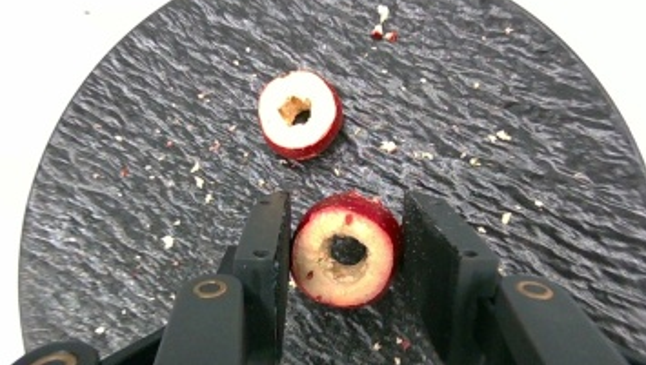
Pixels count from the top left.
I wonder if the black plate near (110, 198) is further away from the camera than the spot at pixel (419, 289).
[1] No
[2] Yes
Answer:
2
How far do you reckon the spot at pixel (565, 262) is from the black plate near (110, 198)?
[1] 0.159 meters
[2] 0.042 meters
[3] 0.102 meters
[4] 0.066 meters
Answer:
1
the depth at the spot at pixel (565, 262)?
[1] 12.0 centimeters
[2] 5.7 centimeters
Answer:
1
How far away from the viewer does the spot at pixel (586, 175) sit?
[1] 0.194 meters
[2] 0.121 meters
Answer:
2
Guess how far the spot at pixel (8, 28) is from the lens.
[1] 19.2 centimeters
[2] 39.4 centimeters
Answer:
1
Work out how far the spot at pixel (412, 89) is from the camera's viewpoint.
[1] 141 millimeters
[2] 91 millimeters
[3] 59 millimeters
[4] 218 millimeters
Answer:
1
